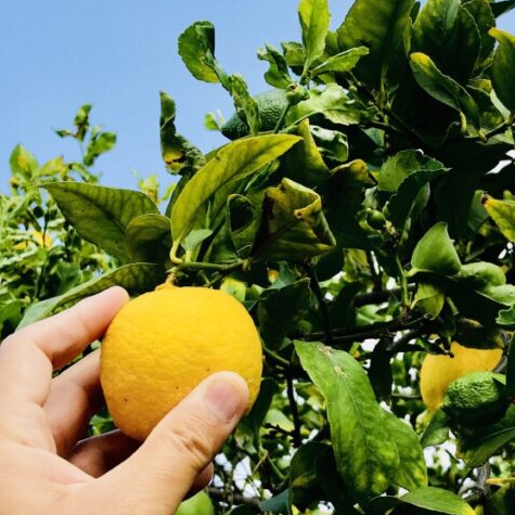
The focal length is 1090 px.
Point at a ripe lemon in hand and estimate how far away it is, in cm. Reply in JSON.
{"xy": [174, 352], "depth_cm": 47.9}
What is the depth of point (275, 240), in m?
0.495
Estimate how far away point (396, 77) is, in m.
0.602
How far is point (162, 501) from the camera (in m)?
0.489
